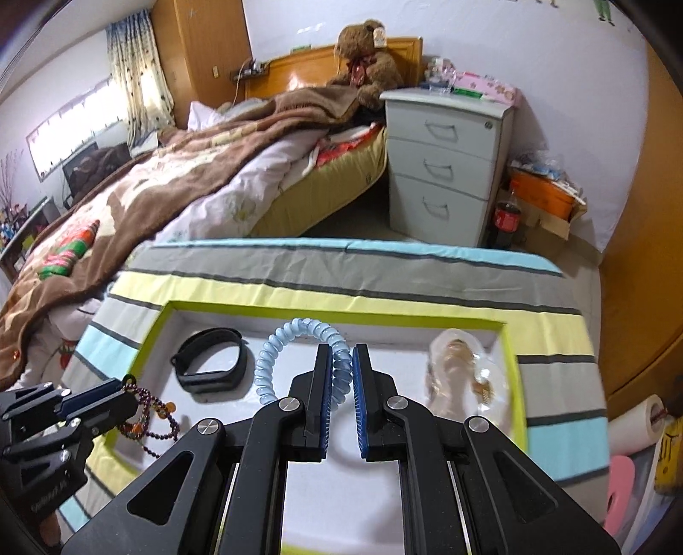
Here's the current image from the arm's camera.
**Question:** Guess how far the point at x=375, y=506 is from the lens.
(1) 0.11 m (2) 0.08 m (3) 0.06 m (4) 0.04 m
**Answer:** 1

**Question:** Depth of the point at x=451, y=102 from the viewer?
(1) 0.58 m (2) 0.33 m
**Answer:** 1

**Question:** In this image, which is closer: the point at x=398, y=344 or the point at x=305, y=221?
(1) the point at x=305, y=221 (2) the point at x=398, y=344
**Answer:** 2

**Question:** Is the point at x=275, y=156 set back farther from the camera than the point at x=431, y=277?
(1) Yes (2) No
**Answer:** 1

**Question:** Depth estimate for the point at x=344, y=487, please.
(1) 0.13 m (2) 0.18 m (3) 0.26 m (4) 0.09 m
**Answer:** 1

**Question:** From the point at x=275, y=156, how far is the point at x=431, y=277?
(1) 0.58 m (2) 1.25 m (3) 0.85 m
**Answer:** 1

